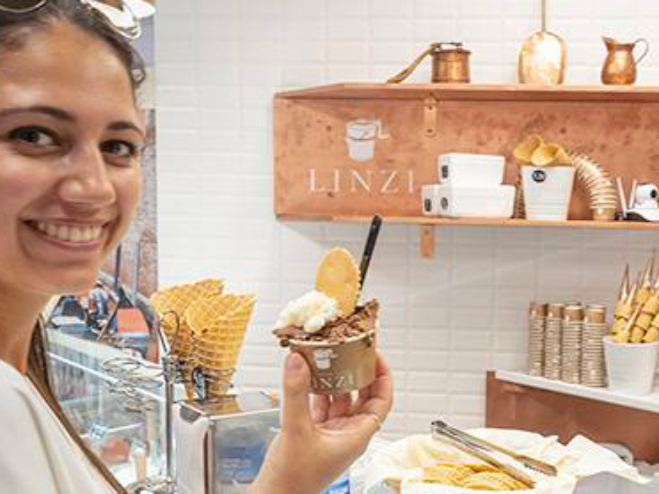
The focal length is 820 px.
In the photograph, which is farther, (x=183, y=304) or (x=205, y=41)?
(x=205, y=41)

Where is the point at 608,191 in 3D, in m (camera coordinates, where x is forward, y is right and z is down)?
(3.92, 1.39, -0.28)

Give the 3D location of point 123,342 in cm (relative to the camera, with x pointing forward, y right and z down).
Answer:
(290, -69, 33)

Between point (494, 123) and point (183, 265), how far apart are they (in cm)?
191

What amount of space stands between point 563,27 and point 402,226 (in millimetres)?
1363

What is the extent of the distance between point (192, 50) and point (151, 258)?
118 centimetres

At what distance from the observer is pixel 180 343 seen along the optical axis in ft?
6.33

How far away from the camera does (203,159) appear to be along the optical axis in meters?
4.71

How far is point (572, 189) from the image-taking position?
403cm

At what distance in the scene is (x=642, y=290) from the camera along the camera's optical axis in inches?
150

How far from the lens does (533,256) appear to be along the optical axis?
4.31 meters

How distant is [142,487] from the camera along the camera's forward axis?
2092 millimetres

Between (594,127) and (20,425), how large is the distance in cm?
374

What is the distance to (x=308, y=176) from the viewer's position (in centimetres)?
450

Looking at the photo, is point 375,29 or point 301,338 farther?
point 375,29

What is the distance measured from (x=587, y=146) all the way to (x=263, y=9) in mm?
1904

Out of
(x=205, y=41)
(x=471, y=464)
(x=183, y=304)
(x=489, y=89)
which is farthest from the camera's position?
(x=205, y=41)

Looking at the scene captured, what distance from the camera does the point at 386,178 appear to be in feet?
14.4

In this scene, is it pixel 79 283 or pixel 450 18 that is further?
pixel 450 18

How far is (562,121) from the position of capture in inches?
163

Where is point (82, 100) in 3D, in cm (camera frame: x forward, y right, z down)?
(100, -28, -17)

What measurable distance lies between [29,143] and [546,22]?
3.71 metres

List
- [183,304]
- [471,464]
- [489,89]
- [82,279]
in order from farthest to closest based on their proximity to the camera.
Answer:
[489,89] → [183,304] → [471,464] → [82,279]
